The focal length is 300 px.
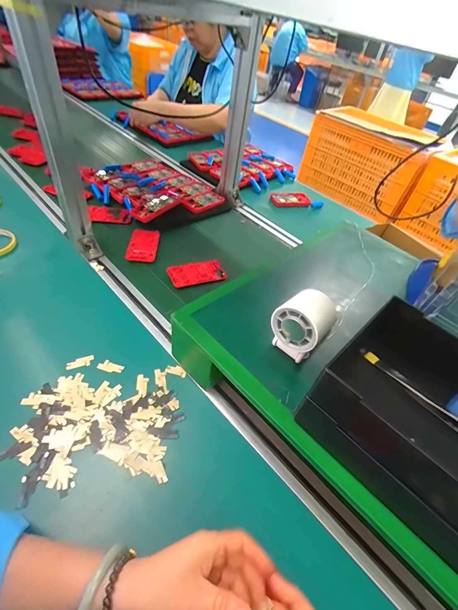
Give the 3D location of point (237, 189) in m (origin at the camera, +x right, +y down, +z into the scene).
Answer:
(0.025, -0.337, 0.876)

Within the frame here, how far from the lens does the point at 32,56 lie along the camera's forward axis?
405 mm

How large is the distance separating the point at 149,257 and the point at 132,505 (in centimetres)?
46.7

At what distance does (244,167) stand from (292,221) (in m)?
0.26

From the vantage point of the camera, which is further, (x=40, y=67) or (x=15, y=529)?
(x=40, y=67)

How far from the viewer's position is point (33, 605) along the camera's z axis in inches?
10.22

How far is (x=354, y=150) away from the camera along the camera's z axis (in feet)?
5.20

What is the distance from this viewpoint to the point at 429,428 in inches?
12.22

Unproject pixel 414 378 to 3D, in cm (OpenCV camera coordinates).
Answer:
(26.0, 10.3, 42.3)

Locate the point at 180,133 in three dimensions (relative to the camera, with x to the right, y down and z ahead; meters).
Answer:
(-0.188, -0.671, 1.174)

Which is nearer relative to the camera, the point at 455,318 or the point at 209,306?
the point at 455,318

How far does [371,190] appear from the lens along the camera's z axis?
1.63 metres

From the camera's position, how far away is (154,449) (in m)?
0.41

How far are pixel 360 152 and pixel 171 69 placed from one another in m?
0.99

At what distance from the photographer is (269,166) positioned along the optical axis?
1053 millimetres

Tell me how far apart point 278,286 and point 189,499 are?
13.17 inches

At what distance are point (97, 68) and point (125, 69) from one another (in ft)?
0.58

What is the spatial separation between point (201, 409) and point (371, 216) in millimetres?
1592

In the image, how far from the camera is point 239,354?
0.41m

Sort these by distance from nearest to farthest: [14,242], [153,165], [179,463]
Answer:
[179,463]
[14,242]
[153,165]

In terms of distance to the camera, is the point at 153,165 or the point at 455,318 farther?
the point at 153,165

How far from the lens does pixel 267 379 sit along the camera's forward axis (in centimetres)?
38.7

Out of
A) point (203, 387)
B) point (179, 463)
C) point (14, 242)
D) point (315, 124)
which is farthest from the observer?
point (315, 124)
